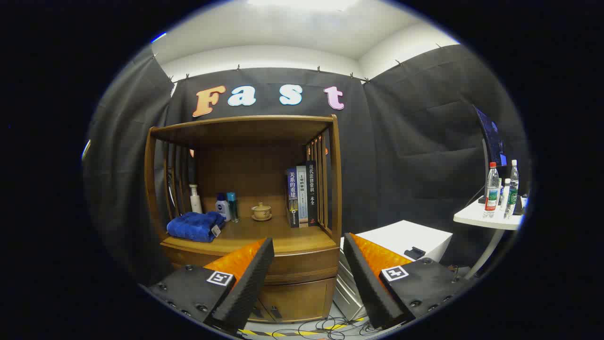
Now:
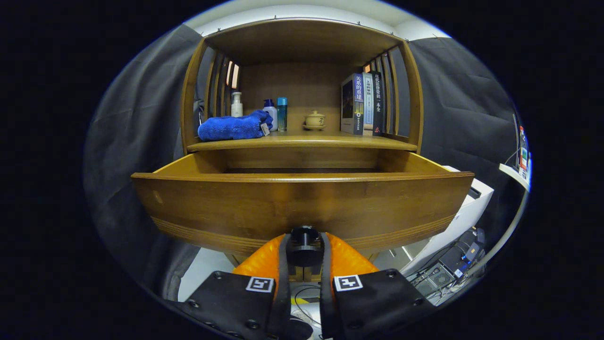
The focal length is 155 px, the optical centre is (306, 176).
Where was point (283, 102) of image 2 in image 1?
[232, 197]
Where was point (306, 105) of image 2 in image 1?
[254, 195]
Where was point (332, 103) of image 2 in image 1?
[278, 189]
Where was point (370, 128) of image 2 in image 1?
[305, 221]
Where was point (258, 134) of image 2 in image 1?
[210, 239]
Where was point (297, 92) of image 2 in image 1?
[247, 178]
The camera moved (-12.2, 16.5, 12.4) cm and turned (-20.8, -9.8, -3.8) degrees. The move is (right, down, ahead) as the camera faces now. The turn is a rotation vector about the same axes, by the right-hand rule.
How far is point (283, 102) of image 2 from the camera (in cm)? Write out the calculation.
In image 1: (232, 197)
Lens distortion: too large to triangulate
Depth: about 50.6 cm
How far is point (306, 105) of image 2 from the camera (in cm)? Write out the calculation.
In image 1: (254, 195)
Lens distortion: too large to triangulate
Depth: about 59.8 cm
